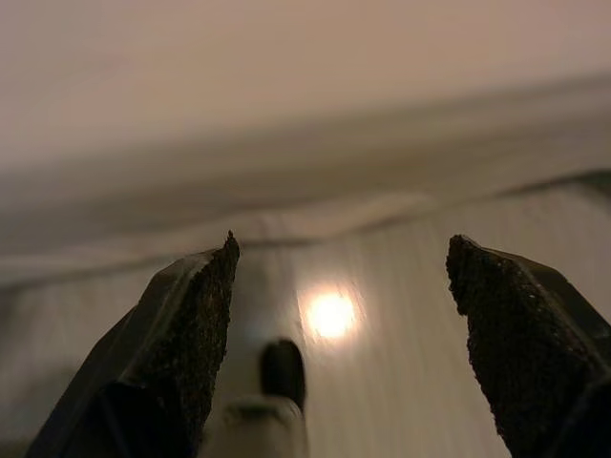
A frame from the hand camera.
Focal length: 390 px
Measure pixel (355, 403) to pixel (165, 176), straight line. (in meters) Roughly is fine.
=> 0.50 m
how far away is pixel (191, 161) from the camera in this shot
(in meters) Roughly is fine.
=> 0.26 m
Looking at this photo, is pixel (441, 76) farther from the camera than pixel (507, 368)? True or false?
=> true
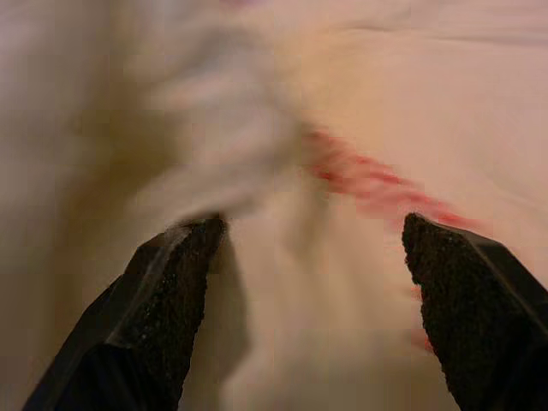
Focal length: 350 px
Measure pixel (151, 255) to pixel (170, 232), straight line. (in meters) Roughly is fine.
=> 0.01 m
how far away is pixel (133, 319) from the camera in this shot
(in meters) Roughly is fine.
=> 0.06 m
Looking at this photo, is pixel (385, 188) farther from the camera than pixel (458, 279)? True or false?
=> true
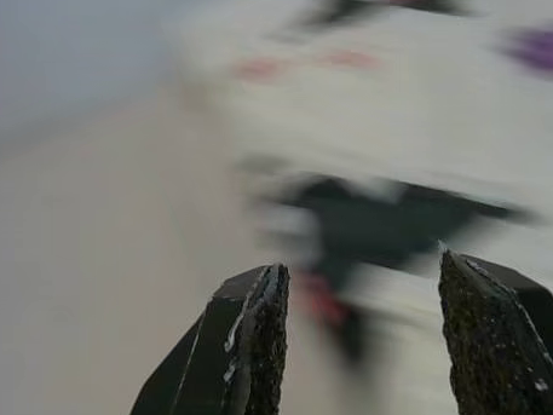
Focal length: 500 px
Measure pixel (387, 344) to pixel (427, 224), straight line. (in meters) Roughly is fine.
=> 0.08 m
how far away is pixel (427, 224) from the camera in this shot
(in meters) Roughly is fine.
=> 0.28 m
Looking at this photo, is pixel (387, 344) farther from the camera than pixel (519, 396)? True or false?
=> true
